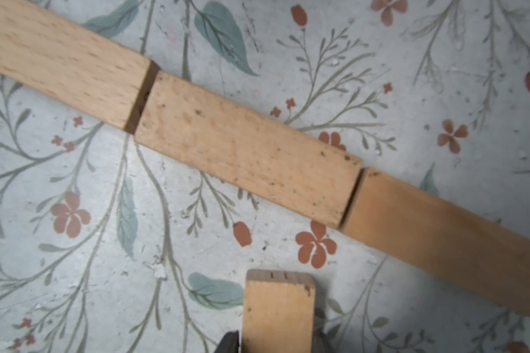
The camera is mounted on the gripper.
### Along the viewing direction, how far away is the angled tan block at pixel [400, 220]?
about 9.2 centimeters

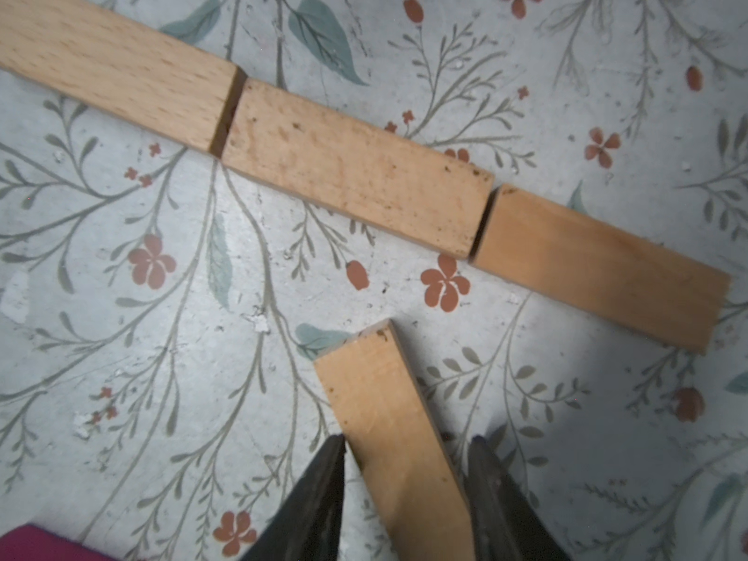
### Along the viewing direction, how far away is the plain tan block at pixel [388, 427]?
about 9.2 centimeters

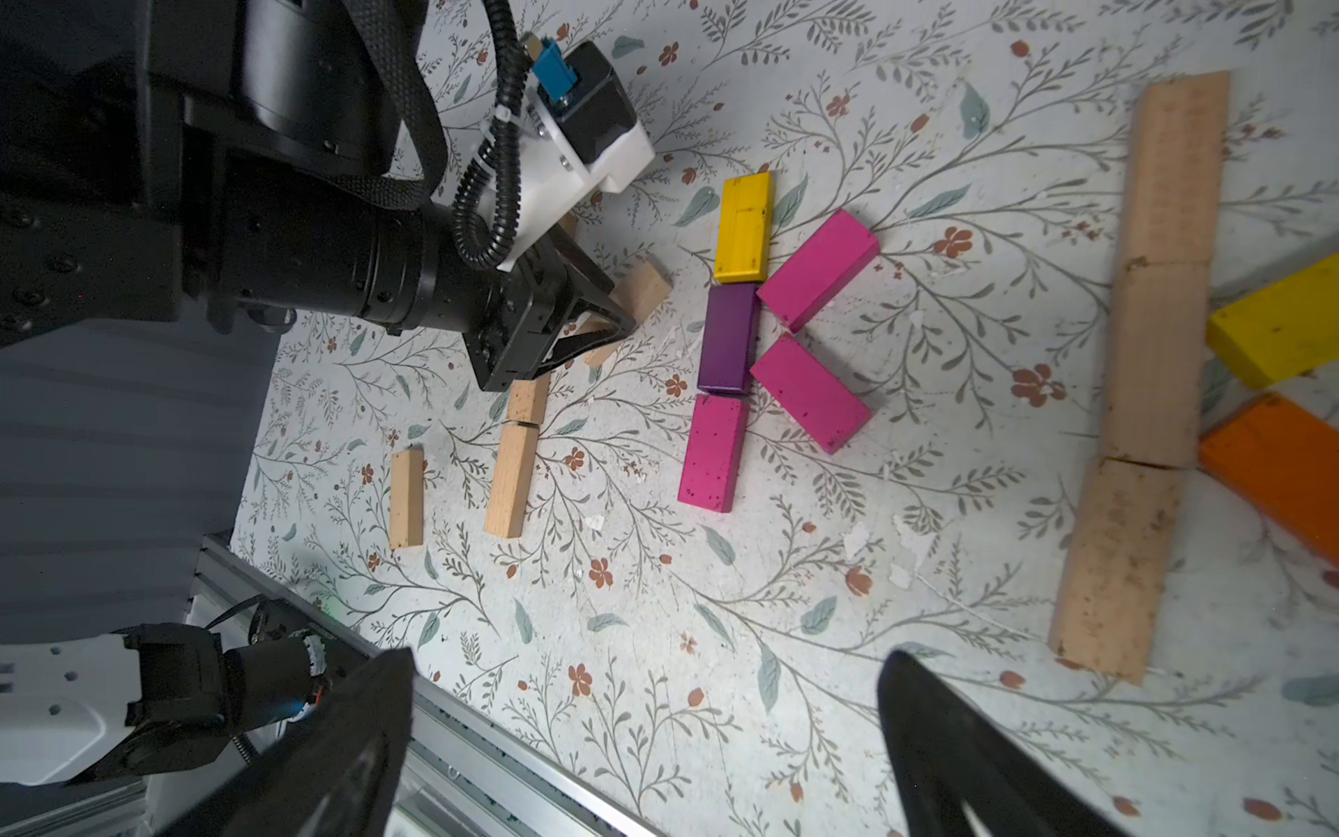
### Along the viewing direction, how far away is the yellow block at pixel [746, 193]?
about 28.4 centimeters

